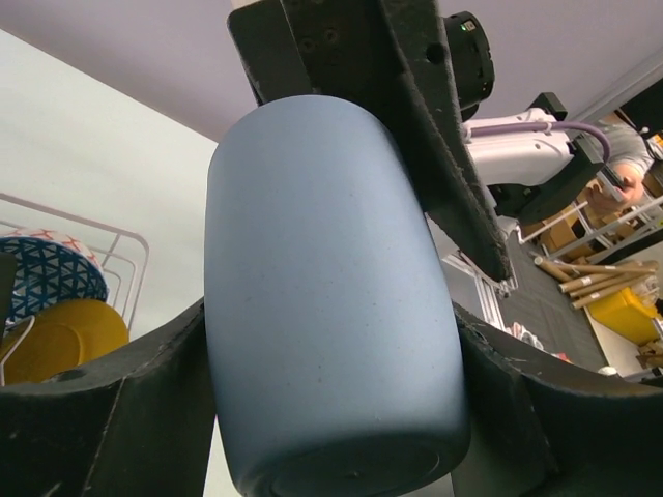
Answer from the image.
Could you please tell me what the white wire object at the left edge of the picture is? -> A dish rack
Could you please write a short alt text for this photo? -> A robot gripper holds a blue-grey cup above a white surface, with a dish rack off to one side.
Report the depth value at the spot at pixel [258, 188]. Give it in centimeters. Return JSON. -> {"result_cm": 11.4}
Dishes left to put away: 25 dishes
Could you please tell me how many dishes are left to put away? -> 25 dishes
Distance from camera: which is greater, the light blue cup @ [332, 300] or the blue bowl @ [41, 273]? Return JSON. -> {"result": "blue bowl"}
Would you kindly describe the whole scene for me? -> A smooth blue-grey cup fills the middle of the view, held by dark gripper fingers. On the left, a white wire rack holds a patterned bowl and a yellow dish on a white surface. On the right, part of a white robot arm is visible, with a person's hand, cardboard tubes and a yellow container in the background.
